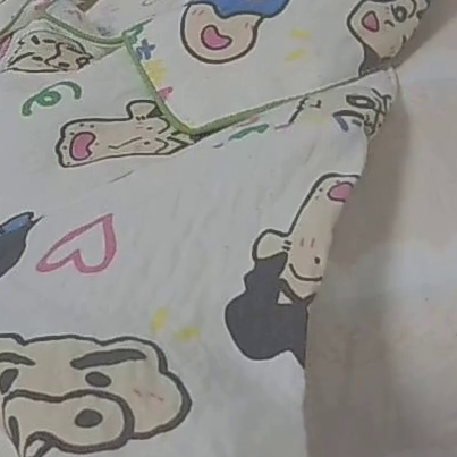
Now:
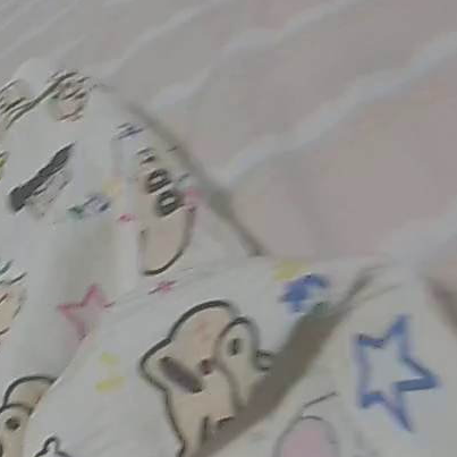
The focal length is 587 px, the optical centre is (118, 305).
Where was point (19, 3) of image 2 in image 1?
out of view
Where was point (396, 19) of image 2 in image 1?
out of view
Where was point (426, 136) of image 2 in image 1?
out of view
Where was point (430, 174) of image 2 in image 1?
out of view
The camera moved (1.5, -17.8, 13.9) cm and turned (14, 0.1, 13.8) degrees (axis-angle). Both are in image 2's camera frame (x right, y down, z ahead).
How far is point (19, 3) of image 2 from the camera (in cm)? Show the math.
Same point in image 1: out of view, so can't triangulate
Depth by eye ≈ 54.1 cm
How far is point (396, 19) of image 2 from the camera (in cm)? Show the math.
Same point in image 1: out of view, so can't triangulate
Depth by eye ≈ 23.0 cm
